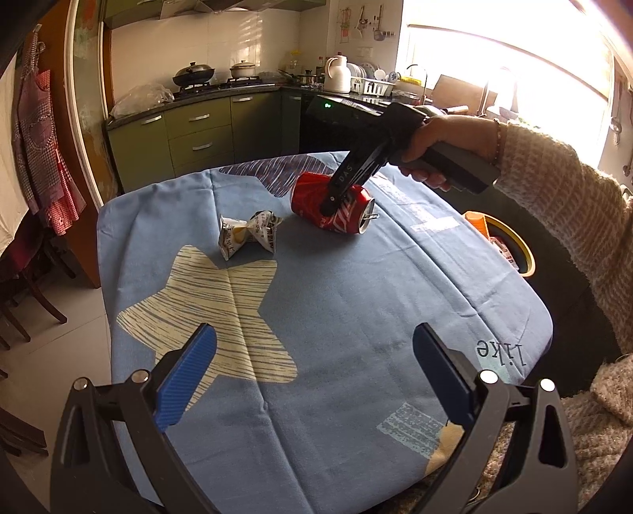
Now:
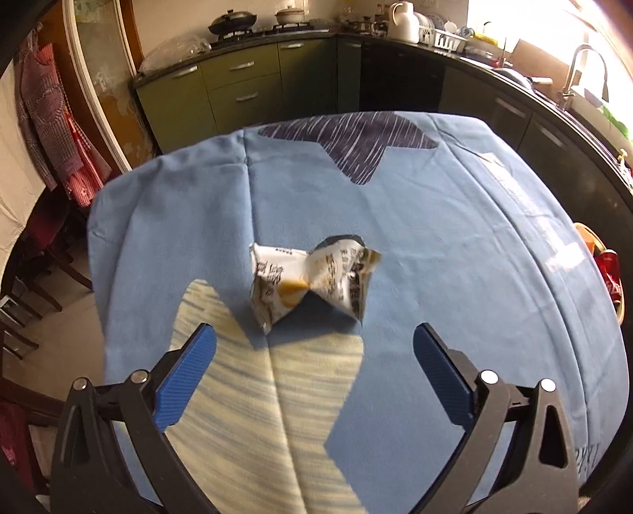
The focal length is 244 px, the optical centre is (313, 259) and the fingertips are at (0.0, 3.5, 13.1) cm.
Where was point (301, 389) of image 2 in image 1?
[244, 284]
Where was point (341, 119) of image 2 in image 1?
[270, 161]
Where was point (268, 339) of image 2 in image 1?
[227, 264]
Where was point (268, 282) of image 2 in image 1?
[227, 230]
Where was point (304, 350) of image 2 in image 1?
[246, 267]
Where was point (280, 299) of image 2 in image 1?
[233, 237]
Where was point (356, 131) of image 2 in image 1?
[279, 168]
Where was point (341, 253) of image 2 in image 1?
[261, 215]
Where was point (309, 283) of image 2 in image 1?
[246, 226]
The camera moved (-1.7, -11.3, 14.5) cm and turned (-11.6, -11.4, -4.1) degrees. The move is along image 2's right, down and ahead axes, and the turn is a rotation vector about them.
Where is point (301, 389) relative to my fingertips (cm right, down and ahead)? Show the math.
Match in image 1: (244, 284)
Lens distortion: too large to triangulate
Depth ~ 13.7 cm
Right of the camera ~ -0.8 cm
Down from the camera ~ 8.1 cm
Offset = (right, down, depth) - fingertips = (-0.8, 8.1, 13.7) - (0.0, 3.5, 13.1) = (-0.8, 4.6, 0.6) cm
If I closed now, would that point be between the fingertips? no
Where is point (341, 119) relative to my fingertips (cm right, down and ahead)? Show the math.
Match in image 1: (270, 161)
Lens distortion: too large to triangulate
Depth ~ 27.3 cm
Right of the camera ~ 3.5 cm
Down from the camera ~ -17.8 cm
Offset = (right, down, depth) - fingertips = (3.5, -17.8, 27.3) - (0.0, 3.5, 13.1) = (3.5, -21.3, 14.2) cm
If I closed now, would that point be between the fingertips? no
